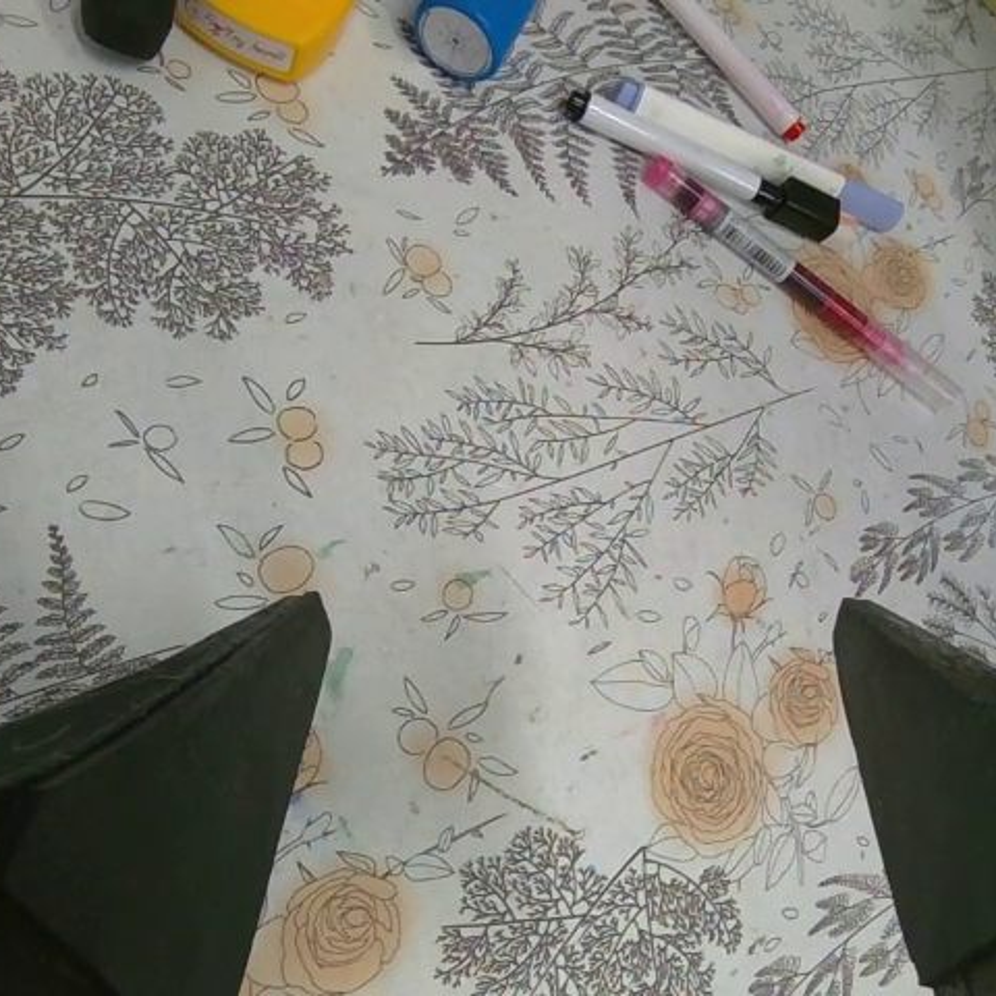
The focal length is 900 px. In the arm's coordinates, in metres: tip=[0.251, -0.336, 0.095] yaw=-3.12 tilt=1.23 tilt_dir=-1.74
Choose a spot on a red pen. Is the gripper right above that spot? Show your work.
Red pen: pixel (692, 198)
Spot straight below the gripper: (417, 675)
Offset right in the picture ≈ 0.079 m
Offset up in the picture ≈ 0.160 m
Picture right, in the arm's axes = (cos(yaw), sin(yaw)) = (cos(-3.12), sin(-3.12)) = (-1.000, -0.022)
Picture up, in the arm's axes = (-sin(yaw), cos(yaw)) = (0.022, -1.000)
Move = offset right × picture right + offset up × picture up = 0.079 × (-1.000, -0.022) + 0.160 × (0.022, -1.000) = (-0.075, -0.162) m
Target = tip + move = (0.251, -0.336) + (-0.075, -0.162) = (0.176, -0.498) m
Length of the move = √((-0.075)² + (-0.162)²) = 0.179 m
Lined up (within 0.02 m)? 0.179 ≥ 0.02, so no
